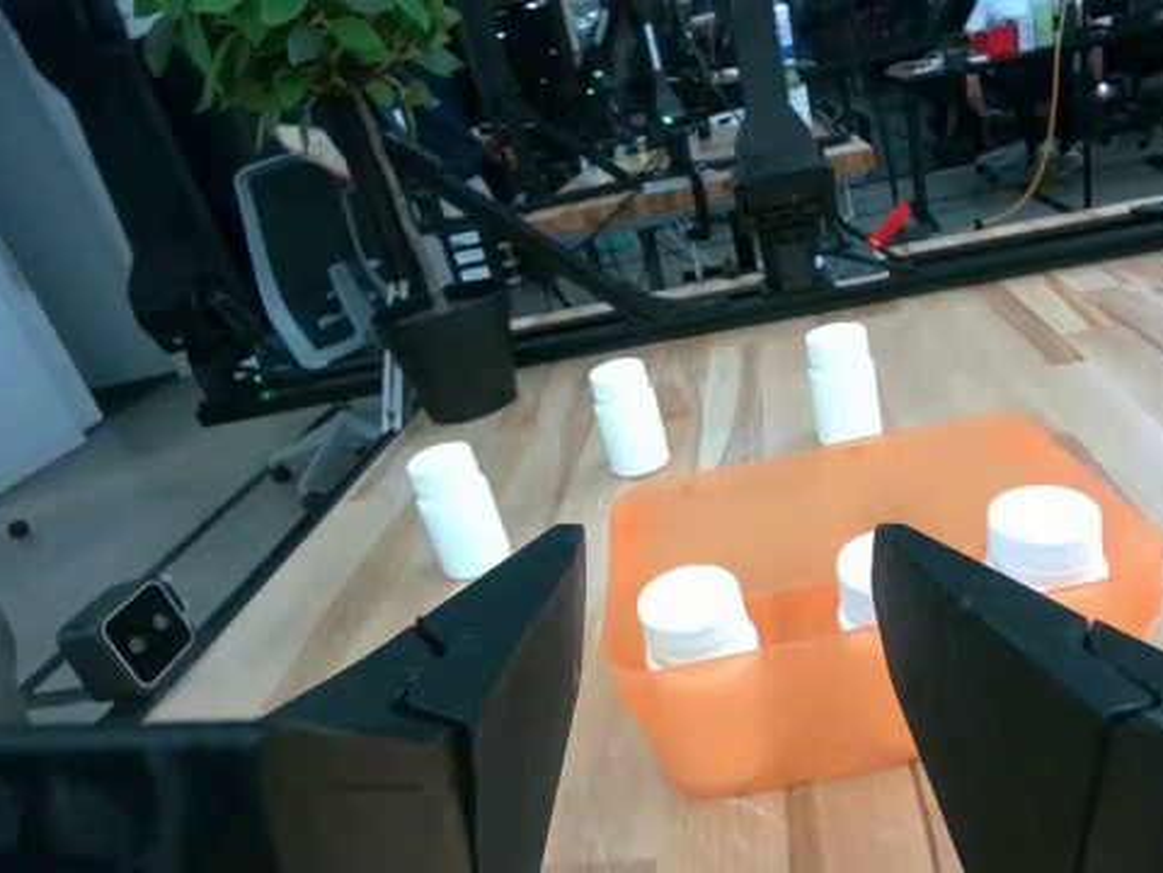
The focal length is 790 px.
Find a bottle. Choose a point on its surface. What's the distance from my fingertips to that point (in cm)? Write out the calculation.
Where the fingertips would meet: at (750, 568), depth ≈ 10.9 cm
Bottle: at (451, 488), depth ≈ 42.8 cm
Ahead = object depth − fingertip depth = 42.8 − 10.9 = 31.9 cm
Right of the fingertips ≈ -13.1 cm
Down from the fingertips ≈ 1.1 cm
Distance = √(ahead² + right² + down²) = √(31.9² + (-13.1)² + 1.1²) = 34.5 cm
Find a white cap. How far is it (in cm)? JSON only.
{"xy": [1045, 517], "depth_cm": 26.2}
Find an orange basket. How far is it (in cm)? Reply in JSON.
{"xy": [764, 719], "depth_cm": 25.5}
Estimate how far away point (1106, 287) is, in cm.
63.4
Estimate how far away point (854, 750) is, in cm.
26.6
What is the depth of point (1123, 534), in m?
0.261
